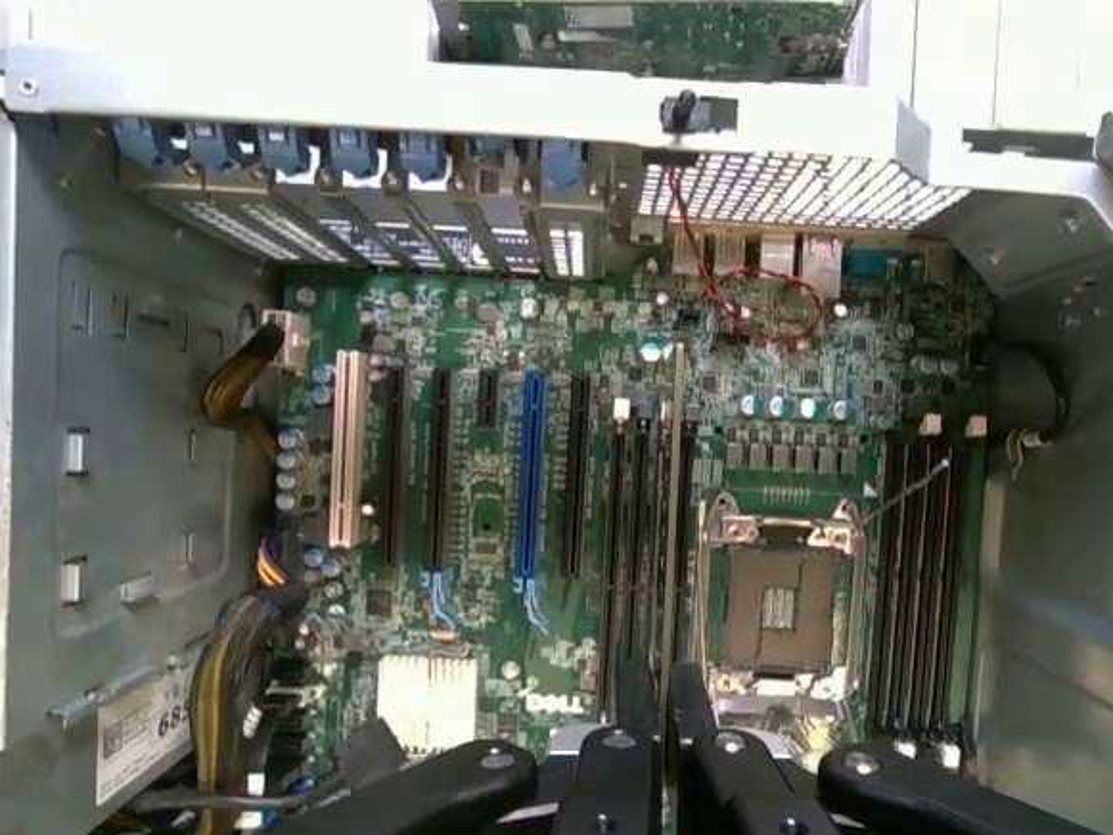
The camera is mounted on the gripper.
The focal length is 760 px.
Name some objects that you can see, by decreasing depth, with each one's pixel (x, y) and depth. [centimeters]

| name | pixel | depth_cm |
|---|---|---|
| green computer motherboard | [489, 489] | 33.8 |
| red wire | [709, 292] | 33.4 |
| black yellow cable bundle | [271, 573] | 30.2 |
| green computer motherboard | [682, 39] | 29.3 |
| black yellow cable bundle | [223, 397] | 26.9 |

